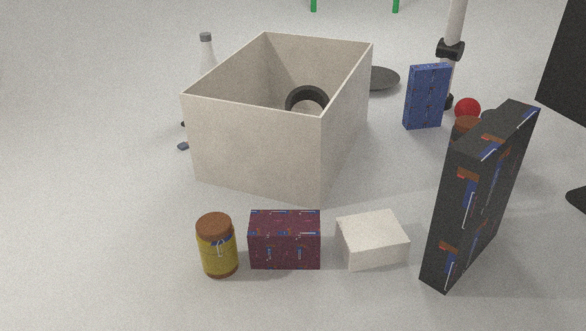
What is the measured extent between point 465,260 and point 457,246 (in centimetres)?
8.7

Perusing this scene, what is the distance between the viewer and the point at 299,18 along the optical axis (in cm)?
194.6

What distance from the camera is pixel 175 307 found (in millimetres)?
699

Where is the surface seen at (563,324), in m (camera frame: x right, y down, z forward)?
(0.417, 0.245, 0.656)

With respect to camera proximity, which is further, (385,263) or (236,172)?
(236,172)

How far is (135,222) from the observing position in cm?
86.8

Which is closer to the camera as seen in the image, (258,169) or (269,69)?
(258,169)

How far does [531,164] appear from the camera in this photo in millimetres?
992

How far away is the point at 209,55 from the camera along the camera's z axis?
3.684 ft

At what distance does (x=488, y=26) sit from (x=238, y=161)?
1417 mm

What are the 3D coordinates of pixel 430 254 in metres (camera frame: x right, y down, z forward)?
(0.221, 0.144, 0.686)

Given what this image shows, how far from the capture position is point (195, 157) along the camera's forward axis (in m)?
0.933

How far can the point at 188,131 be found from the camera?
2.937ft

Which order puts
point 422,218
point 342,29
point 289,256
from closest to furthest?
point 289,256, point 422,218, point 342,29

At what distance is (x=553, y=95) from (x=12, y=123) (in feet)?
4.626

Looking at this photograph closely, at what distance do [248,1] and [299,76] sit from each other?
1.223 metres

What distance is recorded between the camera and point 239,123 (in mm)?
831
